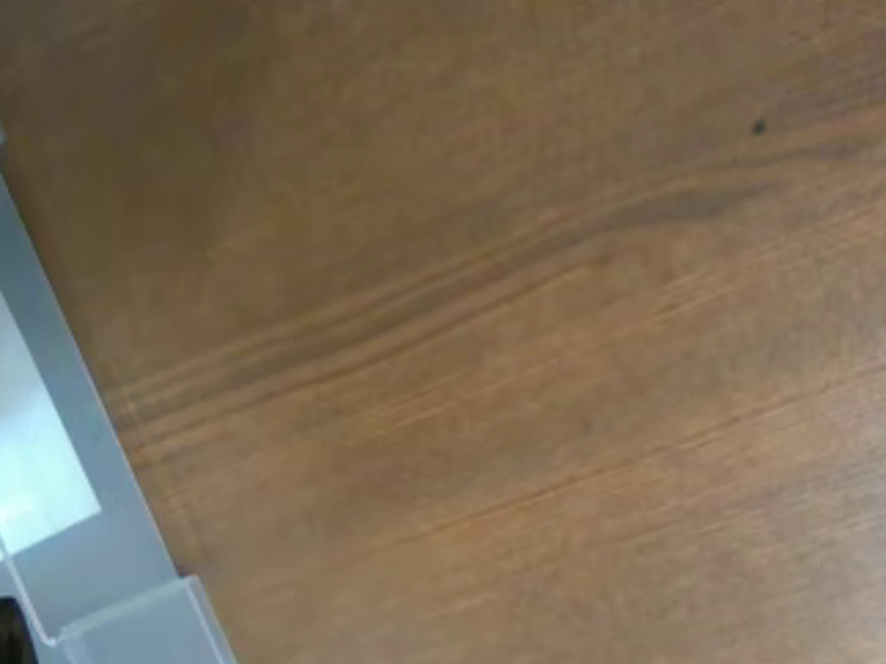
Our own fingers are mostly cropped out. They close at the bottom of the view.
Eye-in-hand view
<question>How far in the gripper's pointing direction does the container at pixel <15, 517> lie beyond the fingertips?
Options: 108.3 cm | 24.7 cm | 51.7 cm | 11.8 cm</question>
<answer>24.7 cm</answer>
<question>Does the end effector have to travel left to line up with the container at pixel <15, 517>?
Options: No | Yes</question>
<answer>Yes</answer>
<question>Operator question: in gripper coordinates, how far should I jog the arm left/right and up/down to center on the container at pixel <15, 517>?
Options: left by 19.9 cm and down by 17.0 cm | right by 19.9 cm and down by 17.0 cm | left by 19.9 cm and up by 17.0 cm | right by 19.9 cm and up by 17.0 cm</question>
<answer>left by 19.9 cm and down by 17.0 cm</answer>
